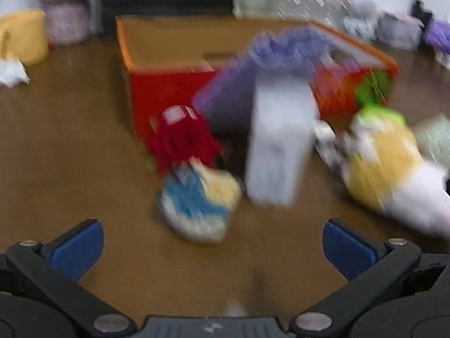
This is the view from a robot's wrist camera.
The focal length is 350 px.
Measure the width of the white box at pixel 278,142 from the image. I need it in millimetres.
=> 44 mm.
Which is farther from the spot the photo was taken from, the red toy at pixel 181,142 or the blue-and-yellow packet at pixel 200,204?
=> The red toy.
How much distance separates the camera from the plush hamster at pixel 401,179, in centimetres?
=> 22.7 cm.
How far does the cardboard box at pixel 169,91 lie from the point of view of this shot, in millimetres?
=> 310 mm.
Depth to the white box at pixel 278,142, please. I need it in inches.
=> 9.0 in.
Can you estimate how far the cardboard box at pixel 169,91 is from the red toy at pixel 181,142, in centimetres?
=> 5.9 cm.
